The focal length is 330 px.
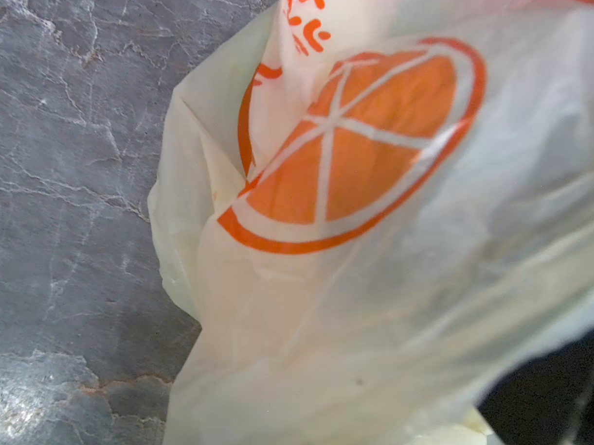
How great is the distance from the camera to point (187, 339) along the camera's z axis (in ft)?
0.437

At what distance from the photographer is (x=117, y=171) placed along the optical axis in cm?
12.9

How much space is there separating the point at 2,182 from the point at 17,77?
0.042 meters

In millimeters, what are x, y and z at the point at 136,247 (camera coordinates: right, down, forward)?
(-69, 10, 128)

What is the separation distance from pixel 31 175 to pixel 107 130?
3.5cm

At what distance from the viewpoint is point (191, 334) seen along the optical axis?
134 mm

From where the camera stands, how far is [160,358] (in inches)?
4.99

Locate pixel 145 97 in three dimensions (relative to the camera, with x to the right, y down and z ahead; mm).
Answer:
(-69, -53, 139)

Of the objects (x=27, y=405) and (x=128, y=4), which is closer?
(x=27, y=405)

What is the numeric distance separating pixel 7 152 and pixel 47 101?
0.026 meters

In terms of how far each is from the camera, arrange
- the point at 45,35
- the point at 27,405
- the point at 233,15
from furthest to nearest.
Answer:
the point at 233,15 → the point at 45,35 → the point at 27,405

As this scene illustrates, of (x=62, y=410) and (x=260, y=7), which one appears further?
(x=260, y=7)

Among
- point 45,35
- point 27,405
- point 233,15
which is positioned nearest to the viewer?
point 27,405

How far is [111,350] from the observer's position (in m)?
0.118

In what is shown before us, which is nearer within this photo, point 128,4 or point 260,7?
point 128,4

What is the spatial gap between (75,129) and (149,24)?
0.060 meters

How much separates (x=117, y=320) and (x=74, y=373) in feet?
0.078

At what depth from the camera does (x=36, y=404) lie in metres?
0.103

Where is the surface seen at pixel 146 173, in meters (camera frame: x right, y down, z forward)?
(-0.067, -0.020, 0.135)

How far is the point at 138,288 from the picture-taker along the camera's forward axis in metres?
0.126

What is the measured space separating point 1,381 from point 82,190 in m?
0.073

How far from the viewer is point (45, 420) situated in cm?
10.4

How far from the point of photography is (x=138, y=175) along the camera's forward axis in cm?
13.3
